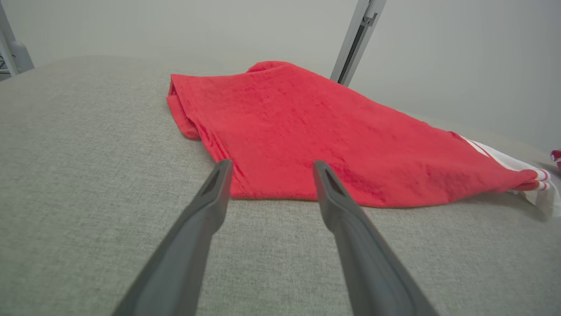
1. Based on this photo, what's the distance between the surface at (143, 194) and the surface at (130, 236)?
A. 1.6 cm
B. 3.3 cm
B
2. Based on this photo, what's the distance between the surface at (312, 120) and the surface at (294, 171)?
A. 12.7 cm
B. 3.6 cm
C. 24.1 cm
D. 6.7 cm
D
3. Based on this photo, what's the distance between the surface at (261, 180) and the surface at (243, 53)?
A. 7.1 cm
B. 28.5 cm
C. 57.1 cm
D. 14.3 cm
C
